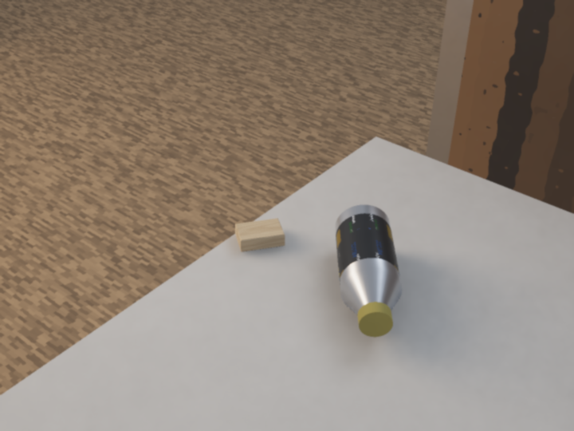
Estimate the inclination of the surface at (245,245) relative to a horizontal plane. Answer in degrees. 90
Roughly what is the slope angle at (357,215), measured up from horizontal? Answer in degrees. 17
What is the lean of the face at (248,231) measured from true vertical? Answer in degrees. 90
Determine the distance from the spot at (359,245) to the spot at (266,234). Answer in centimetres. 12
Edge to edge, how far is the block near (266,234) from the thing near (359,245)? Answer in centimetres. 5
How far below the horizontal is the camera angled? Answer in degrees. 36
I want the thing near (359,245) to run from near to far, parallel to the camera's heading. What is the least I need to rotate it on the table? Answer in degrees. 1
